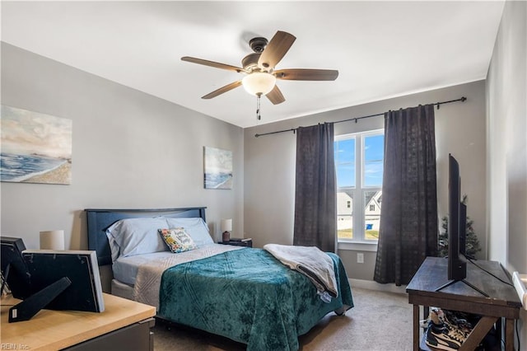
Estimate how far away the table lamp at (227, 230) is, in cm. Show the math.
Opposite edges: (226, 219), (226, 242)
Actual size ≈ 36.5 cm
Size in the image = 242 - 219 = 23 px
Focal length ≈ 300 px
Distance = focal length × actual size / size in the image = 300 × 36.5 / 23 = 476.1 cm
